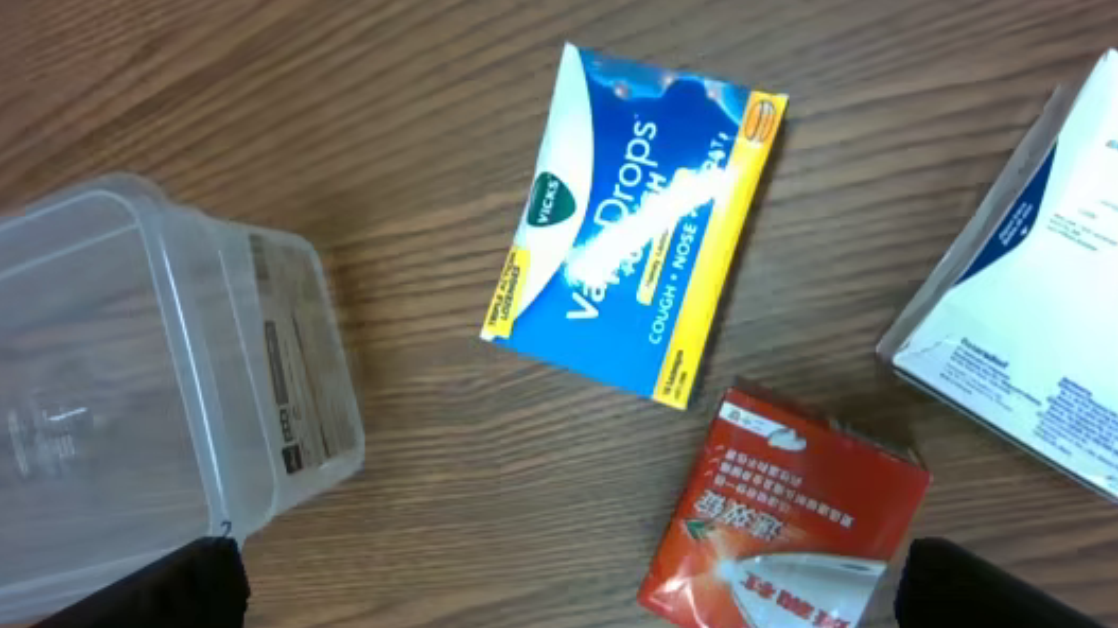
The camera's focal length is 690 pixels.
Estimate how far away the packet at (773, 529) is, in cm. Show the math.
Real size ~ 6.6 cm
Endpoints: (688, 487), (874, 580)
Size in pixels = sqrt((874 - 688)**2 + (580 - 487)**2) = 208 px
Depth = focal length * real size / size in pixels = 690 * 6.6 / 208 = 21.9 cm
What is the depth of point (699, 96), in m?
0.234
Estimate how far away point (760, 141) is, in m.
0.229
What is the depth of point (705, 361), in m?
0.267
